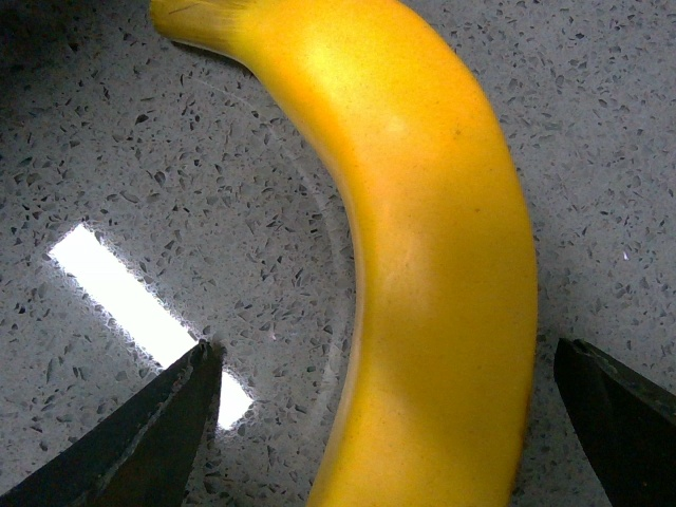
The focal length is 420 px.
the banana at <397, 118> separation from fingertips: 53 mm
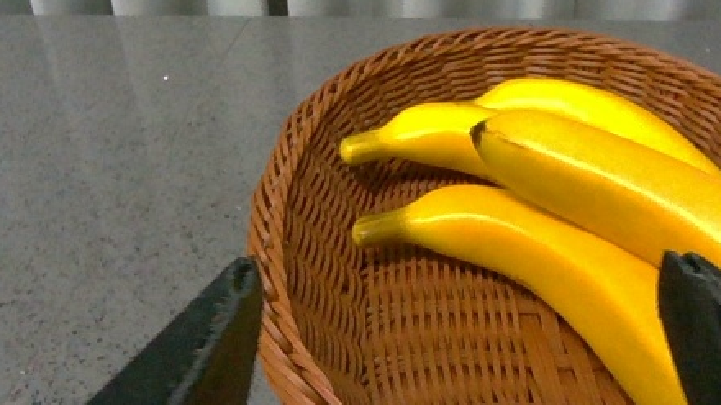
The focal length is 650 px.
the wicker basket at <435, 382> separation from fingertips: 182 mm
